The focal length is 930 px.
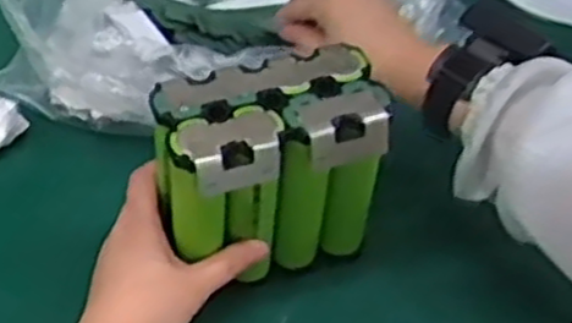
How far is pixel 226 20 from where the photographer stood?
2.501 feet

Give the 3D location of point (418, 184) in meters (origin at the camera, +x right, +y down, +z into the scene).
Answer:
(0.101, 0.017, 0.718)

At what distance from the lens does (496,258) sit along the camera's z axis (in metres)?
0.667

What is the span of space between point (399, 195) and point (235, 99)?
0.657 feet

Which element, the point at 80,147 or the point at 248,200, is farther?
the point at 80,147

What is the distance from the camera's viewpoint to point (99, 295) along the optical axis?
55.2 cm

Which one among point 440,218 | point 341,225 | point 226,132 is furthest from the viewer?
point 440,218

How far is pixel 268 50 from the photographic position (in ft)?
2.339

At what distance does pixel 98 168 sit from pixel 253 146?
0.646ft

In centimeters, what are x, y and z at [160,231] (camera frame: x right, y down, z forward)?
(-7.8, 4.3, 57.5)

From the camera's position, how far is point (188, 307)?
0.562m

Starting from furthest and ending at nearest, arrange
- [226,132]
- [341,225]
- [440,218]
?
[440,218]
[341,225]
[226,132]

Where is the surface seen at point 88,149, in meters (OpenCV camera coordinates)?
(-0.150, -0.009, 0.703)

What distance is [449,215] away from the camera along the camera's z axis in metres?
0.698

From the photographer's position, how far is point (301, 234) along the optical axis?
0.615 metres

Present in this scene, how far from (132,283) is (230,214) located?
0.077m

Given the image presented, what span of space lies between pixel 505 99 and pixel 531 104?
17 millimetres

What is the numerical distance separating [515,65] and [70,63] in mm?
315

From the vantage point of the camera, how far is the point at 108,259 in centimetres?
56.9

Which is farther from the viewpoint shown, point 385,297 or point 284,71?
point 385,297

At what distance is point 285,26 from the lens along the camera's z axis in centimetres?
73.4

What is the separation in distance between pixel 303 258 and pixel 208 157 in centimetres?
13.9

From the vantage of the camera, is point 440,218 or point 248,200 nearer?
point 248,200
